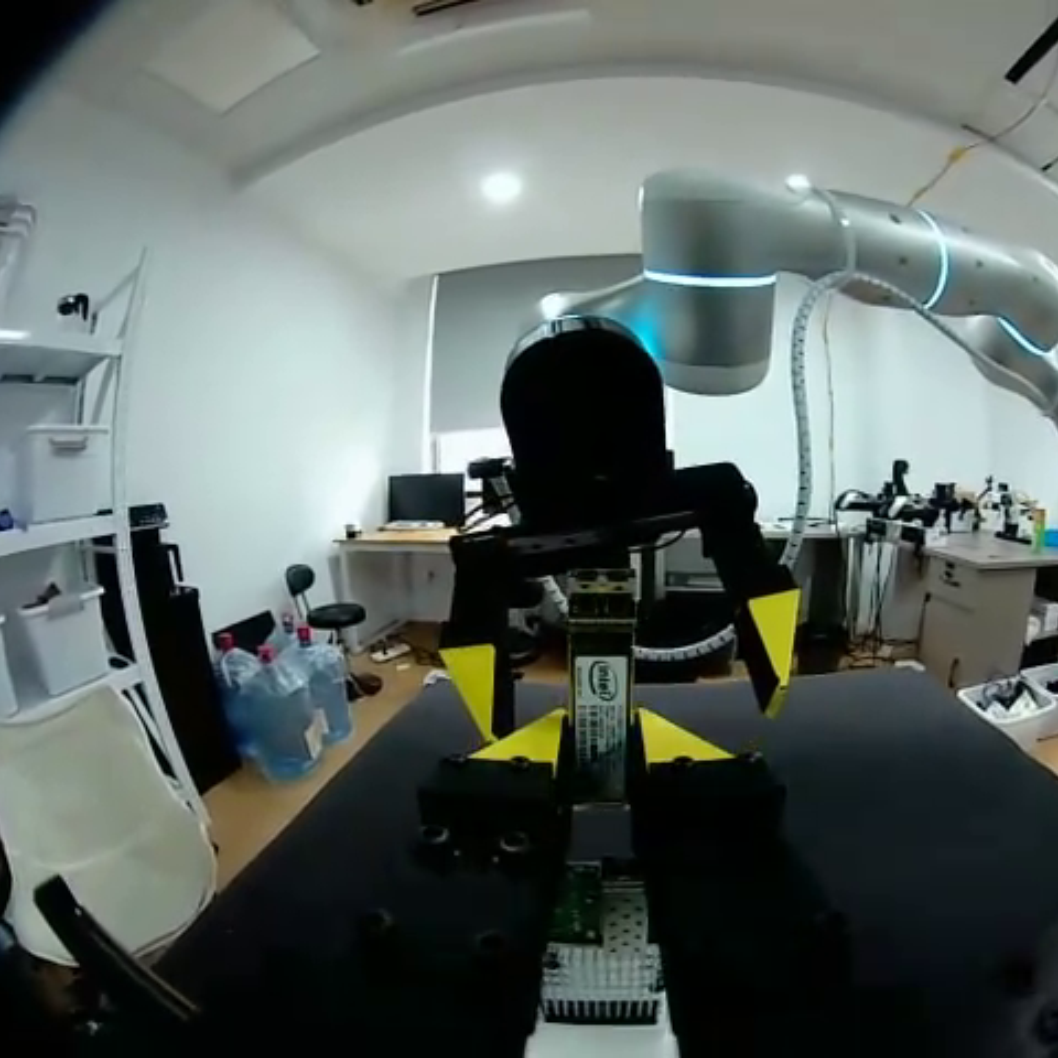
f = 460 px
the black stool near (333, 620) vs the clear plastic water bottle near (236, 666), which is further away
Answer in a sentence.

The black stool is farther.

